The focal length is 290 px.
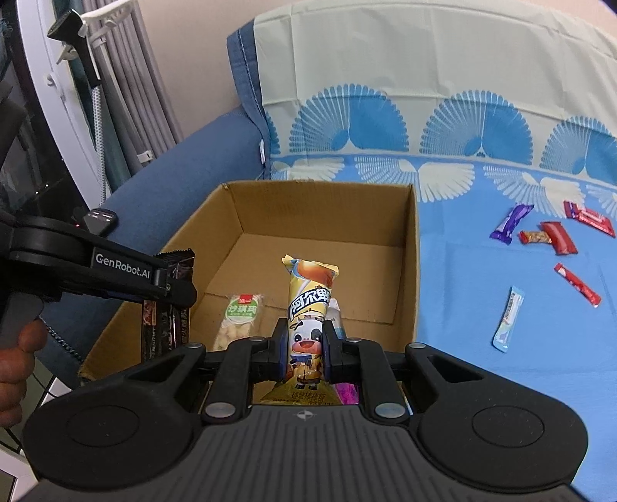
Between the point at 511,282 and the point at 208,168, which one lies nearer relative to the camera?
the point at 511,282

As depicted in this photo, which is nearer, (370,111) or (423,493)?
(423,493)

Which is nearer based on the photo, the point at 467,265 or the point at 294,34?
the point at 467,265

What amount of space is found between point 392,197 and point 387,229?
52mm

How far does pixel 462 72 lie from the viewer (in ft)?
1.462

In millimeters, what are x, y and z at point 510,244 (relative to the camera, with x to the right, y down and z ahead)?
(336, -23, 390)

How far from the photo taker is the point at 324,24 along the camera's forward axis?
479 millimetres

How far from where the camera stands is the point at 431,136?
548 mm

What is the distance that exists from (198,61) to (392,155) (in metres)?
0.713

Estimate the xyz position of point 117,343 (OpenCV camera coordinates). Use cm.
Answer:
(-20.2, 9.0, 25.1)

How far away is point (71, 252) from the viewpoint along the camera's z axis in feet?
0.318

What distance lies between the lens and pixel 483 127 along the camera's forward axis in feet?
1.616

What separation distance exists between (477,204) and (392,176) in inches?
7.57

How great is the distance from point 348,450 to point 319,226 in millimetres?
391

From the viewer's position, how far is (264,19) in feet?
1.654

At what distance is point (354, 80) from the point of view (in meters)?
0.533

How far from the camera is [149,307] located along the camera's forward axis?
20.0 centimetres
